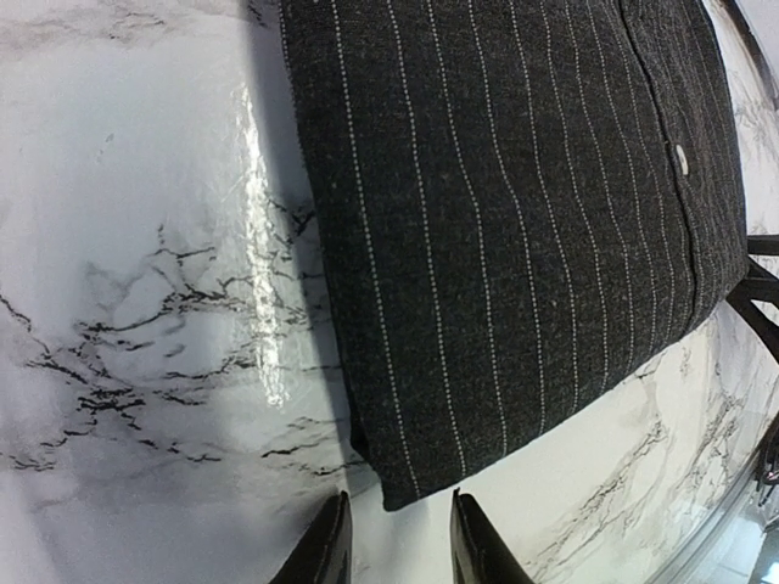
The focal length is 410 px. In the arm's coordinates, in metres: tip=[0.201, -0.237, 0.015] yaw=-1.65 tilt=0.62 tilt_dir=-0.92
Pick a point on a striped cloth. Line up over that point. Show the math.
Striped cloth: at (523, 167)
Where the gripper would land: (400, 513)
Error right in the picture ≈ 0.029 m
Error up in the picture ≈ 0.085 m
Picture right, in the arm's axes = (cos(yaw), sin(yaw)) = (cos(-1.65), sin(-1.65)) = (-0.079, -0.997)
Picture up, in the arm's axes = (-sin(yaw), cos(yaw)) = (0.997, -0.079)
Move = error right · picture right + error up · picture up = 0.029 · (-0.079, -0.997) + 0.085 · (0.997, -0.079) = (0.082, -0.036) m
Goal = tip + move = (0.201, -0.237) + (0.082, -0.036) = (0.283, -0.273) m
Length of the move = √(0.082² + (-0.036)²) = 0.090 m
Lined up before the move (within 0.02 m)? 0.090 ≥ 0.02, so no
